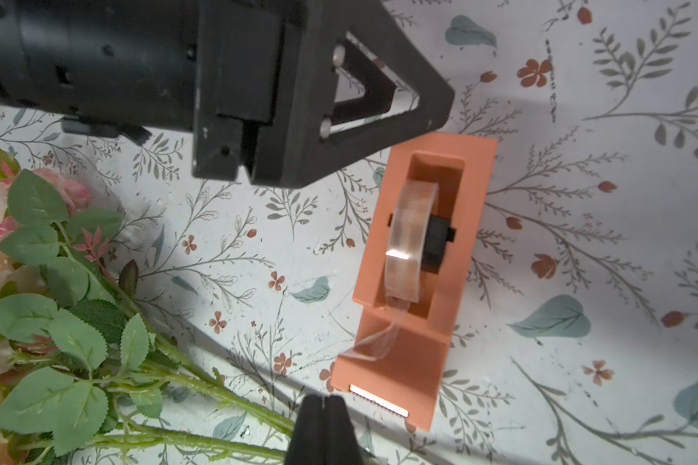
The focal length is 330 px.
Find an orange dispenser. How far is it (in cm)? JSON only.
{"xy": [447, 160], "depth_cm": 14.4}
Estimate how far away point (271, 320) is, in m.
0.225
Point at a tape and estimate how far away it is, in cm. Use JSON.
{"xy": [414, 209], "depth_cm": 13.0}
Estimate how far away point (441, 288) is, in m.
0.134
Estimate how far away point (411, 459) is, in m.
0.179
